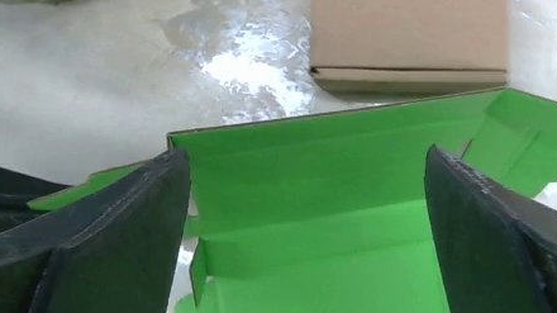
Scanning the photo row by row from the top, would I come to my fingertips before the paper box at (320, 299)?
Yes.
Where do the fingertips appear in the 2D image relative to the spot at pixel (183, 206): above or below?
The fingertips appear above the spot at pixel (183, 206) in the 2D image.
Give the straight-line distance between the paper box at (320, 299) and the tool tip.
13.5 cm, roughly.
